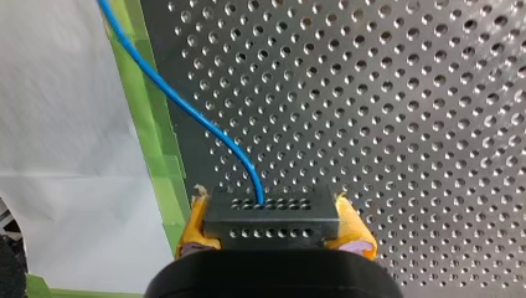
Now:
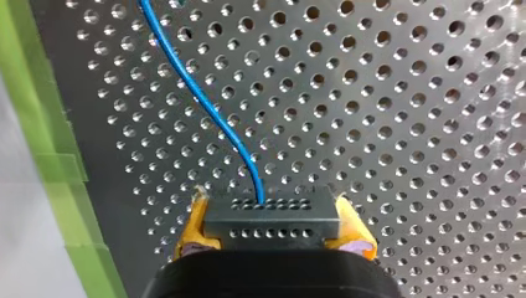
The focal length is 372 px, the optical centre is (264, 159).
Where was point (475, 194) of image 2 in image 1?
[481, 192]
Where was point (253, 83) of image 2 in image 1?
[315, 110]
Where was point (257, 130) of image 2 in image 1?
[315, 143]
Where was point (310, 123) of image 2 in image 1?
[356, 139]
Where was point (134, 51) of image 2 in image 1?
[229, 87]
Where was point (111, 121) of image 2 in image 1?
[207, 134]
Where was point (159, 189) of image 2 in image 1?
[238, 183]
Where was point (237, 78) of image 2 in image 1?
[303, 106]
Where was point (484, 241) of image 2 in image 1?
[487, 227]
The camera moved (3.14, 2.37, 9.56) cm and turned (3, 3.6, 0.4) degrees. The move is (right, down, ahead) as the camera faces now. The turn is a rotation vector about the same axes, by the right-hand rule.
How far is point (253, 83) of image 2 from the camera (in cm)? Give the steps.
Match in image 1: (315, 110)
Lens distortion: small
Without the rotation = (315, 110) rotated by (-3, -3.6, -0.4) degrees = (291, 130)
Parallax in y = 130 - 83 = 47 px
Pixels from centre = 130 - 159 = -29 px
Depth = (focal length * move down - pixels from centre * move ahead) / parallax = (372 * 2.37 - (-29) * 9.56) / 47 = (881.64 - (-277.24)) / 47 = 1158.88 / 47 = 24.7 cm
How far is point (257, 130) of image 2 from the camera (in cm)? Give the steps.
Match in image 1: (315, 143)
Lens distortion: small
Without the rotation = (315, 143) rotated by (-3, -3.6, -0.4) degrees = (291, 162)
Parallax in x = 291 - 257 = 34 px
Pixels from centre = 291 - 264 = 27 px
Depth = (focal length * move right - pixels from centre * move ahead) / parallax = (372 * 3.14 - 27 * 9.56) / 34 = (1168.08 - 258.12) / 34 = 909.96 / 34 = 26.8 cm
